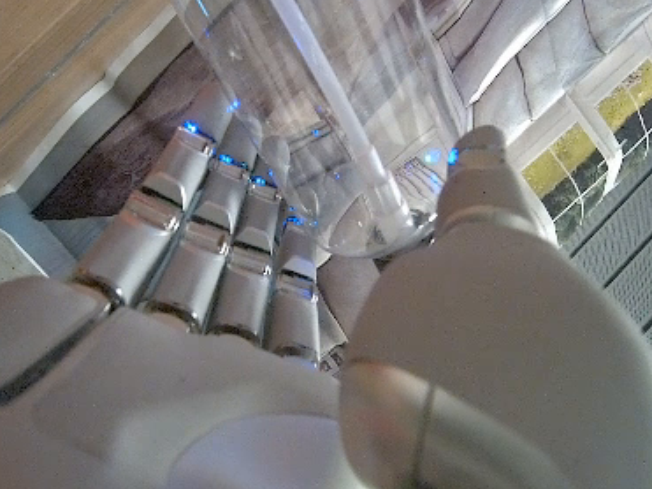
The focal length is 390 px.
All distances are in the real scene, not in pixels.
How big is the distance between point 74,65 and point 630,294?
5.970 feet

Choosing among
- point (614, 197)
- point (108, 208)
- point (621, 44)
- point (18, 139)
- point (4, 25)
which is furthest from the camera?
point (614, 197)

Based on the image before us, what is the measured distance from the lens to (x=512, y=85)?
800 millimetres

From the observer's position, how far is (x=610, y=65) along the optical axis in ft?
2.88

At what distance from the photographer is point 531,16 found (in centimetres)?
75.2

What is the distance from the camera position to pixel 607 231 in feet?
5.78

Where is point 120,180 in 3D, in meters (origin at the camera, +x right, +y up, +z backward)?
(-0.330, 0.094, -0.590)

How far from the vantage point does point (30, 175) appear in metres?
0.58

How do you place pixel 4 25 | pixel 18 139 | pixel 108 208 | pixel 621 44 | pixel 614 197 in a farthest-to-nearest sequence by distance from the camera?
pixel 614 197 → pixel 621 44 → pixel 108 208 → pixel 18 139 → pixel 4 25

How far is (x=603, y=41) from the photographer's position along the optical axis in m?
0.86

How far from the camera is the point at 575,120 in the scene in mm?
874

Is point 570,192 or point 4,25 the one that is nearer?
point 4,25

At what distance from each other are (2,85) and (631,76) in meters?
1.10

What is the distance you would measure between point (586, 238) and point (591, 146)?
1082mm

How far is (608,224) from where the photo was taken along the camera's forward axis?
1780 mm

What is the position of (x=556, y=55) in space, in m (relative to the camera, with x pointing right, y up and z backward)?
(0.463, 0.356, -0.841)

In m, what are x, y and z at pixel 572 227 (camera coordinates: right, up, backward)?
(0.552, 0.035, -0.944)

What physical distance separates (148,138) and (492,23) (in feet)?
1.93

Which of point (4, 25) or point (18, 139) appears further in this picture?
point (18, 139)

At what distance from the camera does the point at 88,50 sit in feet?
1.38

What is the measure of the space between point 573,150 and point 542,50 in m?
0.20

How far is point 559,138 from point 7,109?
960 millimetres

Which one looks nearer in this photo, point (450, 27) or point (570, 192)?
point (450, 27)
